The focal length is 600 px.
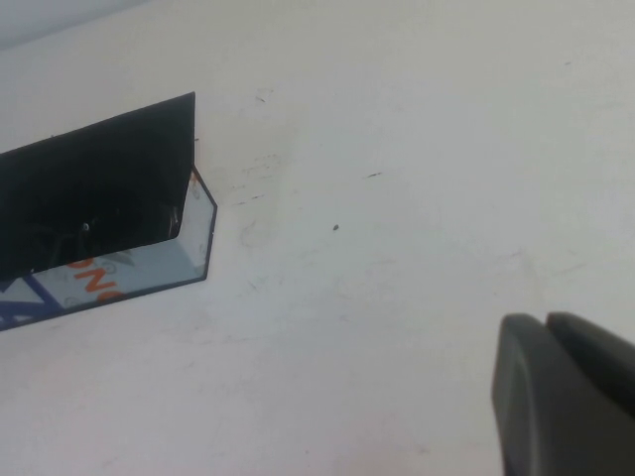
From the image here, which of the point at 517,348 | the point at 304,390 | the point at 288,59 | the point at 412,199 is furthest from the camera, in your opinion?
the point at 288,59

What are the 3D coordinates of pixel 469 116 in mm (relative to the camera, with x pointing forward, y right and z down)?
(390, 99, -87)

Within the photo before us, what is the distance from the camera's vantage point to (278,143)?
0.445 metres

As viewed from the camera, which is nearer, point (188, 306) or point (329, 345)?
point (329, 345)

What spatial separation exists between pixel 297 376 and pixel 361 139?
0.619 ft

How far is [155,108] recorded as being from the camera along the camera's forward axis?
1.386 feet

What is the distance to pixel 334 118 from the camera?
0.443m

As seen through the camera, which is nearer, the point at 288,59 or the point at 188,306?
the point at 188,306

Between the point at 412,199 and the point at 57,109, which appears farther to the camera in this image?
the point at 57,109

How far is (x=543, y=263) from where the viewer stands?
0.946 feet

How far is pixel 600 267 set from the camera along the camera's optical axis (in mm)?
276

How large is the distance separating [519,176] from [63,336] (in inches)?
11.25

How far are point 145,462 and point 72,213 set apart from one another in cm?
17.2

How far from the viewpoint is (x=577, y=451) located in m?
0.070

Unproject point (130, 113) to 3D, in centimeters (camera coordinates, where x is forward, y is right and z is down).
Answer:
(42.7, -13.1, -9.7)

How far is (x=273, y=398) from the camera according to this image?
286 mm

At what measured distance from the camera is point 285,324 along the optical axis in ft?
1.040

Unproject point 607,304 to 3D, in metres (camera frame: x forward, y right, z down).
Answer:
(0.261, 0.126, 0.023)

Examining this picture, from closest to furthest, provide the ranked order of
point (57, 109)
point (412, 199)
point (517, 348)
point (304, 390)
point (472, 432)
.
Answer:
point (517, 348), point (472, 432), point (304, 390), point (412, 199), point (57, 109)

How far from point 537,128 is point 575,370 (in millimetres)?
297

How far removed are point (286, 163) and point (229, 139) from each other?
72mm

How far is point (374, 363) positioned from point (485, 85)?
22.5 cm

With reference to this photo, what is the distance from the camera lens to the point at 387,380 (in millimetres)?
272
